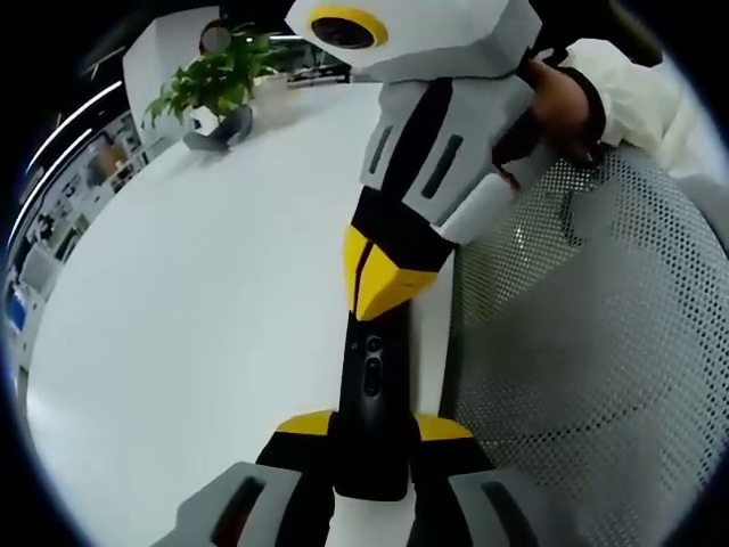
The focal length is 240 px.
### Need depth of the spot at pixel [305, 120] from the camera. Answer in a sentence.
The z-distance from the camera to the spot at pixel [305, 120] is 44.9 centimeters.

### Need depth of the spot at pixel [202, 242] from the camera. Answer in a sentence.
The z-distance from the camera to the spot at pixel [202, 242] is 21.1 centimeters.

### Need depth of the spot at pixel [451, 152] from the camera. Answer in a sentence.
The z-distance from the camera to the spot at pixel [451, 152] is 6.8 centimeters.

